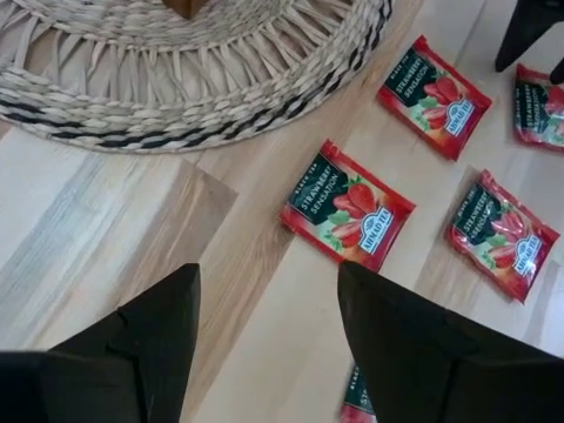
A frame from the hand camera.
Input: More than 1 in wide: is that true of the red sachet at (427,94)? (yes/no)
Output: yes
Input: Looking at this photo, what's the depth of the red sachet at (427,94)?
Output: ~10.7 in
